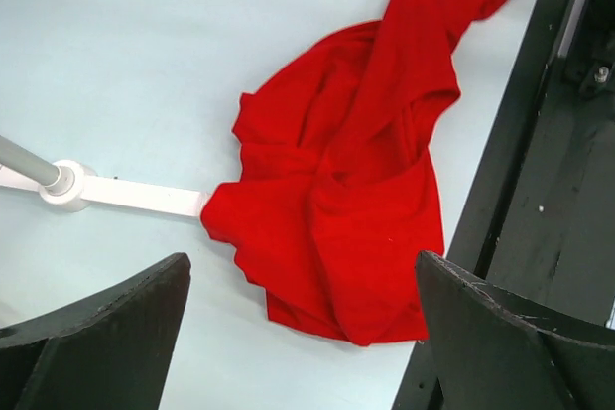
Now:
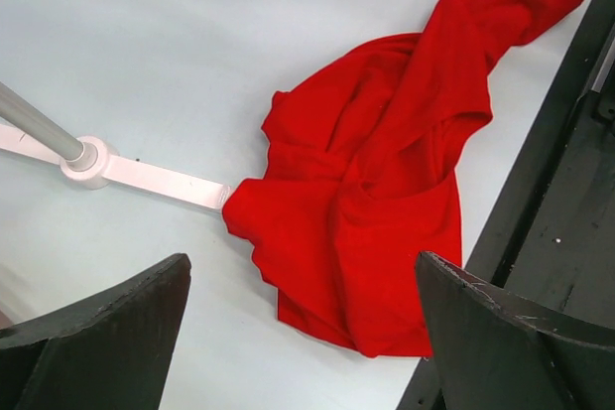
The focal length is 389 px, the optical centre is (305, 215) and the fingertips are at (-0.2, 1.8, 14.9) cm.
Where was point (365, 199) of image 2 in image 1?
[340, 189]
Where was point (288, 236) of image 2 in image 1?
[267, 235]
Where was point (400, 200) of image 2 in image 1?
[374, 185]
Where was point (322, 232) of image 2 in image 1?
[301, 227]
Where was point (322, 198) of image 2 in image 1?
[298, 192]
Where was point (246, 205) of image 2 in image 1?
[224, 208]
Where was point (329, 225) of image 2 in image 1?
[307, 219]
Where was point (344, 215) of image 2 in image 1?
[320, 207]
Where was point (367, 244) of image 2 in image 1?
[346, 233]
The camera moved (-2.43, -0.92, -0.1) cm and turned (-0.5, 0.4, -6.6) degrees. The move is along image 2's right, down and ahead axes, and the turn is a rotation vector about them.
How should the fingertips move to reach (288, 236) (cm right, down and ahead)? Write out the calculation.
Same point in image 1: (267, 235)
Lens distortion: small
Without the rotation = (267, 235) rotated by (0.5, -0.4, 6.6) degrees = (262, 227)
Shift in x = 262 - 288 = -26 px
Pixels from centre = 262 - 305 = -43 px
Depth = (focal length * move right - pixels from centre * move ahead) / shift = (389 * (-2.43) - (-43) * (-0.1)) / (-26) = (-945.27 - 4.3) / (-26) = -949.57 / (-26) = 36.5 cm
Right of the camera = (x - centre x) * depth / focal length = (288 - 305) * 36.5 / 389 = -1.6 cm
Down from the camera = (y - centre y) * depth / focal length = (236 - 215) * 36.5 / 389 = 2.0 cm
From the fingertips = (right, down, depth) - fingertips = (-1.6, 2.0, 36.5) - (-0.2, 1.8, 14.9) = (-1.4, 0.2, 21.6) cm
If I closed now, would that point be between the fingertips? no
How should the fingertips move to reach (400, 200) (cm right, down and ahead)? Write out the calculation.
Same point in image 1: (374, 185)
Lens distortion: small
Without the rotation = (374, 185) rotated by (0.5, -0.4, 6.6) degrees = (374, 190)
Shift in x = 374 - 400 = -26 px
Pixels from centre = 374 - 305 = 69 px
Depth = (focal length * move right - pixels from centre * move ahead) / shift = (389 * (-2.43) - 69 * (-0.1)) / (-26) = (-945.27 - (-6.9)) / (-26) = -938.37 / (-26) = 36.1 cm
Right of the camera = (x - centre x) * depth / focal length = (400 - 305) * 36.1 / 389 = 8.8 cm
Down from the camera = (y - centre y) * depth / focal length = (200 - 215) * 36.1 / 389 = -1.4 cm
From the fingertips = (right, down, depth) - fingertips = (8.8, -1.4, 36.1) - (-0.2, 1.8, 14.9) = (9.0, -3.2, 21.2) cm
If I closed now, would that point be between the fingertips? no
